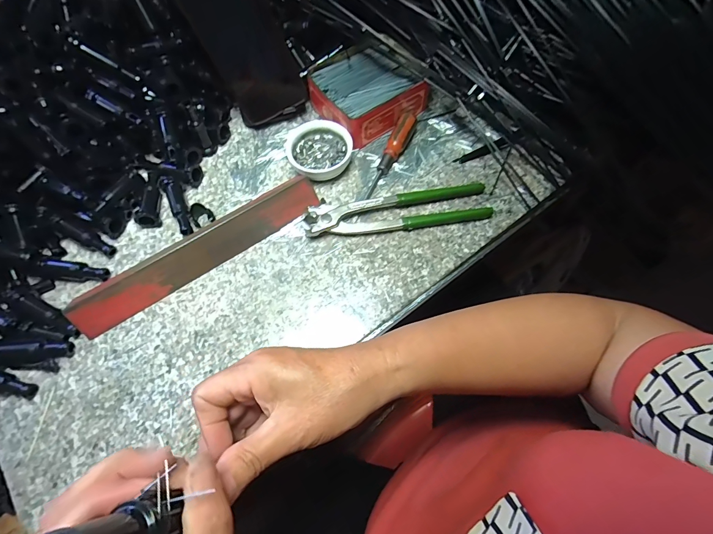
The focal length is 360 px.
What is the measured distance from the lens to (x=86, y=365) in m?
0.336

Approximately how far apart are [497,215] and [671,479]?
272 millimetres

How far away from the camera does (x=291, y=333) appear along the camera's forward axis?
34.4 centimetres

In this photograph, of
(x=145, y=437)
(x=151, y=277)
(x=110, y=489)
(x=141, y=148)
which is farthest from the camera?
(x=141, y=148)

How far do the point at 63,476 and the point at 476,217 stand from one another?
0.448 meters

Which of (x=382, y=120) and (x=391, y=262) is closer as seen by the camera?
(x=391, y=262)

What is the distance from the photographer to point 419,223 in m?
0.385

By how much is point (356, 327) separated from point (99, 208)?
0.943 ft

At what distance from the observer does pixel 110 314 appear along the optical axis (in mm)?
349

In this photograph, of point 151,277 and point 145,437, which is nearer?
point 145,437

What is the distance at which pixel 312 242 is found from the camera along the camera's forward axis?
385 mm

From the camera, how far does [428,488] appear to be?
1.072ft

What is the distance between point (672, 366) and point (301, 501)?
421 millimetres

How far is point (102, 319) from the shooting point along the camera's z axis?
13.66 inches

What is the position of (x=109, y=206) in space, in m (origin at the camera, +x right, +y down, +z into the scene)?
(-0.264, -0.065, 0.386)

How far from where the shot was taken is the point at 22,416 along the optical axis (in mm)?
319

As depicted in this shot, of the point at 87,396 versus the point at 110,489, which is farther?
the point at 87,396

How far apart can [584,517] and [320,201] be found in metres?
0.338

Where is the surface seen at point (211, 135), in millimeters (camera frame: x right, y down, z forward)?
(-172, -156, 429)

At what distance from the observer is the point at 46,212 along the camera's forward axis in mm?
375

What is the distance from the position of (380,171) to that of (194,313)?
24.8 cm

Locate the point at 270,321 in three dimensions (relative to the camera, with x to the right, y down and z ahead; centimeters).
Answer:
(-8.3, 5.3, 35.0)

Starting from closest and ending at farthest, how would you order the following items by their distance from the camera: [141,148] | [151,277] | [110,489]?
[110,489] < [151,277] < [141,148]
